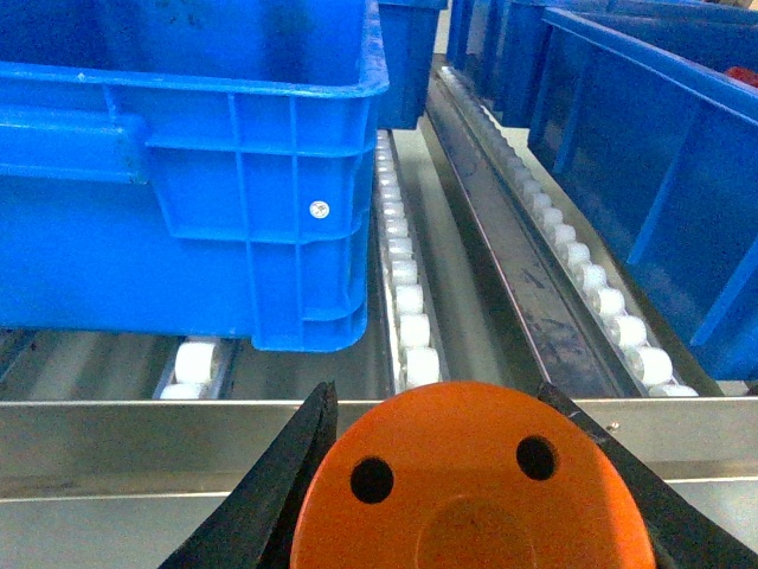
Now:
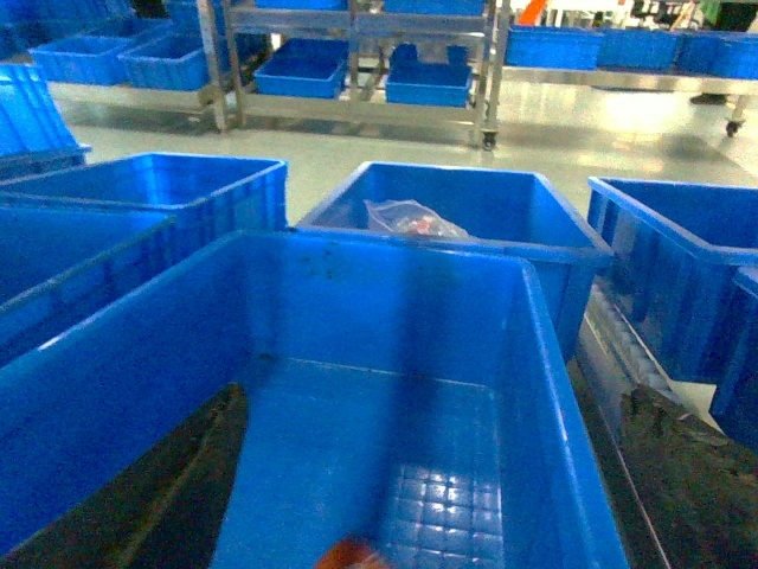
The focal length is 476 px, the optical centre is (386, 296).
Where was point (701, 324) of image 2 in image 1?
[523, 67]
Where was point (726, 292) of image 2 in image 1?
[539, 32]
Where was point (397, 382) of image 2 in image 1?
hidden
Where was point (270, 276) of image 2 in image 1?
[128, 25]
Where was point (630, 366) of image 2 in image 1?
[474, 124]
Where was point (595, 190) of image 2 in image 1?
out of view
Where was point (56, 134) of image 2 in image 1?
out of view
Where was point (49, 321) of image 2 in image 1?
out of view
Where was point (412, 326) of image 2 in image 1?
[276, 73]
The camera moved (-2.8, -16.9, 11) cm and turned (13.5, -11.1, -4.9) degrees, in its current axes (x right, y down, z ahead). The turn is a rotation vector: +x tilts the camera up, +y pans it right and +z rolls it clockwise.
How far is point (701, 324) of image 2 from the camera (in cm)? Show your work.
Same point in image 1: (523, 67)
Lens distortion: small
Corrected for the turn = (523, 67) rotated by (-13.5, 11.1, 4.9) degrees = (629, 197)
Disparity in y = 197 - 324 = -127 px
Pixels from centre = 197 - 296 = -99 px
Depth = (focal length * move down - pixels from centre * move ahead) / disparity = (476 * (-16.9) - (-99) * 11) / (-127) = (-8044.4 - (-1089)) / (-127) = -6955.4 / (-127) = 54.8 cm
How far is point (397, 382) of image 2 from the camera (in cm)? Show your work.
Same point in image 1: hidden, so can't triangulate
Estimated depth: about 53.3 cm
